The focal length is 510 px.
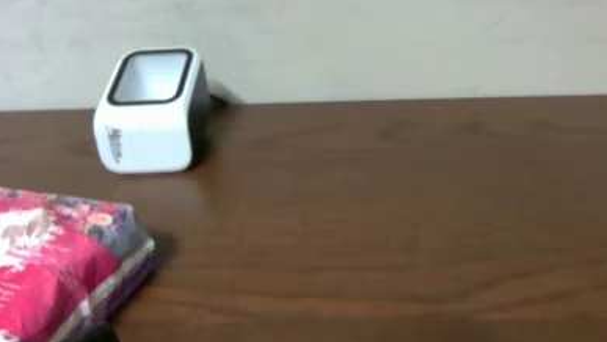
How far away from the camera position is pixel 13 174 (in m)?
0.536

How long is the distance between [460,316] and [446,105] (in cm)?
32.5

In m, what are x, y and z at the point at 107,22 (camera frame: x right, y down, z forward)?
(-0.214, -0.165, 0.597)

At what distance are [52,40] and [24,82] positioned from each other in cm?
7.2

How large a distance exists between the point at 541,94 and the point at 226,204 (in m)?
0.387

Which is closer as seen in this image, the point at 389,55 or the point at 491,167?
the point at 491,167

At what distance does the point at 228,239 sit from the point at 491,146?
0.886 feet

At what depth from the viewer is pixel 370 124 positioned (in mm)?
558

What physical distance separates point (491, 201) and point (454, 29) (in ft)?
0.743

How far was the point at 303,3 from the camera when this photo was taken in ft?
1.823

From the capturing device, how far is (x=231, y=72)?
61.0 cm

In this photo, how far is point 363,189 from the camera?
449mm

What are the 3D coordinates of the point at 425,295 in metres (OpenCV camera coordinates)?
(0.082, 0.083, 0.329)

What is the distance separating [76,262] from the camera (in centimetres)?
30.8

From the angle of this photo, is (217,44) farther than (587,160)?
Yes

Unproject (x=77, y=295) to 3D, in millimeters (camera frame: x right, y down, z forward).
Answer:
(-127, 71, 307)

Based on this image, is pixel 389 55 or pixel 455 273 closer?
pixel 455 273

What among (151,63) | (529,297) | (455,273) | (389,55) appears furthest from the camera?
(389,55)

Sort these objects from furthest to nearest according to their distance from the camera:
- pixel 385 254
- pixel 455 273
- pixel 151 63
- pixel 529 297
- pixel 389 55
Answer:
pixel 389 55 > pixel 151 63 > pixel 385 254 > pixel 455 273 > pixel 529 297

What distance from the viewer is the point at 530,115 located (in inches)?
21.24

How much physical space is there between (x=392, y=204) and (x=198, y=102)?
0.224m

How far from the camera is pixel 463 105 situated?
57.6 cm

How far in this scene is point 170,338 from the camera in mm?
327
